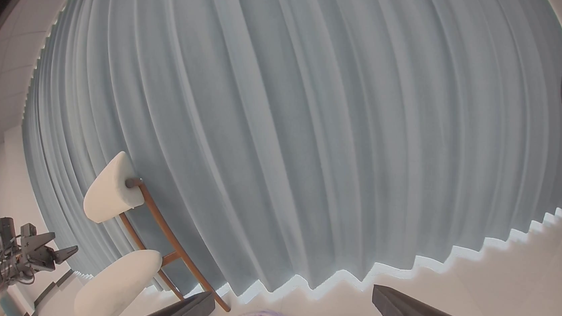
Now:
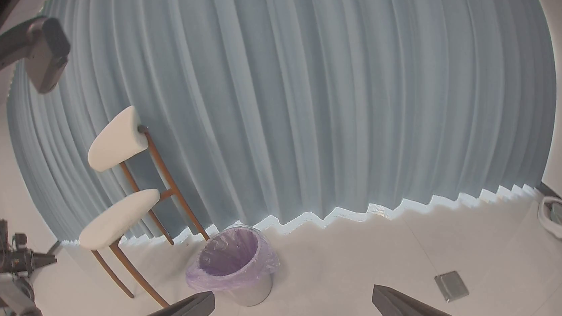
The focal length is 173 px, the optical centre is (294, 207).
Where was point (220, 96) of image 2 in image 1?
[229, 136]
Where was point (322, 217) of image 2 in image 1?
[360, 277]
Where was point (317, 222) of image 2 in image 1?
[354, 283]
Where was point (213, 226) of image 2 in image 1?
[228, 285]
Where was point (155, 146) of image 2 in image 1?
[153, 201]
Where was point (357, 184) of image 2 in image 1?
[404, 237]
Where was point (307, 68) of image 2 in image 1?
[342, 94]
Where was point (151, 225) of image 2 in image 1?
[159, 280]
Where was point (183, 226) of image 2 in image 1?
[194, 283]
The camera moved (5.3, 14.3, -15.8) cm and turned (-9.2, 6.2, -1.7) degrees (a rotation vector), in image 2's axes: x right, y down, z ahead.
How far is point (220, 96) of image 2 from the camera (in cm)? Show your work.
In image 1: (229, 136)
Lens distortion: too large to triangulate
Depth ~ 61.4 cm
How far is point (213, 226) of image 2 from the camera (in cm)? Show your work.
In image 1: (228, 285)
Lens distortion: too large to triangulate
Depth ~ 95.8 cm
